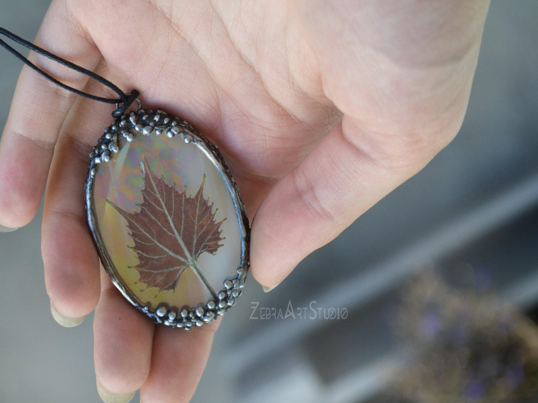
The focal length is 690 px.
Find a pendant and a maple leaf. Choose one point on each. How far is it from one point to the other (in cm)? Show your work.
Pendant: pixel (167, 220), depth ~ 18.1 cm
Maple leaf: pixel (170, 231), depth ~ 18.1 cm
Difference across the image ~ 0.3 cm
Depth difference = 18.1 - 18.1 = 0.0 cm
Distance = sqrt(difference across the image**2 + depth difference**2) = sqrt(0.3**2 + 0.0**2) = 0.3 cm
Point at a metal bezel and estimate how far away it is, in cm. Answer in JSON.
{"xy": [195, 137], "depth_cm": 17.9}
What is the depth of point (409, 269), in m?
0.240
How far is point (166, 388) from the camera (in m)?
0.174
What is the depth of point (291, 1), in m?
0.162
